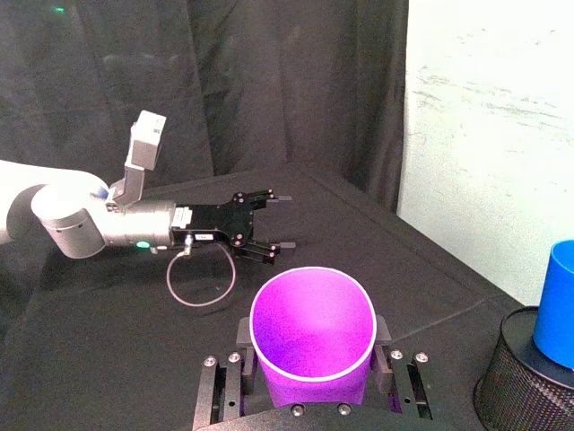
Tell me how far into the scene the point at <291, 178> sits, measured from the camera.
821 mm, roughly.

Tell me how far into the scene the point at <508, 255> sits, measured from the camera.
753 mm, roughly.

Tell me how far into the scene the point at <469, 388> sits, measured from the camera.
353 mm, roughly.

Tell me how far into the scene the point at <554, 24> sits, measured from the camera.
581 mm, roughly.

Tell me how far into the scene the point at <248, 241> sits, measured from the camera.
421 mm, roughly.

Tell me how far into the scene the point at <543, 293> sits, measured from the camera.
265 mm, roughly.

